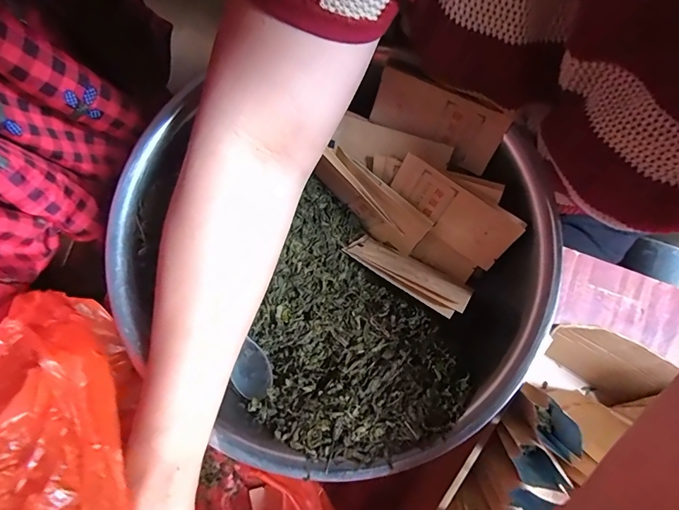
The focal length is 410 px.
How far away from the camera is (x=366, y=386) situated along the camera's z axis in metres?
0.30

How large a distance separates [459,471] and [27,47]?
0.43m

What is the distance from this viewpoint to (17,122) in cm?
31.9

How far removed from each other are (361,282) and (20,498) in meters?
0.26

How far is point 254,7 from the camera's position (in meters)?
0.21

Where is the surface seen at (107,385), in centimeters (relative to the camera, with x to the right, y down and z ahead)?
(-13.1, 7.3, 22.9)

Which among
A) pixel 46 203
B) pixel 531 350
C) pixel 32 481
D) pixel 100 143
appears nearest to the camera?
pixel 32 481

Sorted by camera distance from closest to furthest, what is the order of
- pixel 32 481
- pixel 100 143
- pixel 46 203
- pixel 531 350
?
1. pixel 32 481
2. pixel 531 350
3. pixel 46 203
4. pixel 100 143

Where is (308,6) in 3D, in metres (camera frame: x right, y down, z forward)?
(-0.016, -0.125, 0.204)

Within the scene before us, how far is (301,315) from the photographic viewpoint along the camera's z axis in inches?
13.11

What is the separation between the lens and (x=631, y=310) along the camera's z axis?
404 mm

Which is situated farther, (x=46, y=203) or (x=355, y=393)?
(x=46, y=203)

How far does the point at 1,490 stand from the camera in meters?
0.21

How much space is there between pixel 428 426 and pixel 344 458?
64 mm

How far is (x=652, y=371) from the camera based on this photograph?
13.69 inches

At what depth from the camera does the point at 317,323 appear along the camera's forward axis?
1.072 feet

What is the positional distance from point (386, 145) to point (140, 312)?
241mm

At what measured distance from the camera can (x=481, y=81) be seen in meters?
0.28

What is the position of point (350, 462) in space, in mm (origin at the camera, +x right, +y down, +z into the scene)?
(8, 147, 287)

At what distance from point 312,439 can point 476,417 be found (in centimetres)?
12.0

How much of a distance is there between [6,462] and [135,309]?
0.373 feet

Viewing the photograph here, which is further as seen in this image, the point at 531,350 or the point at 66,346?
the point at 531,350

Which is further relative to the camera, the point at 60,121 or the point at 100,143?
the point at 100,143
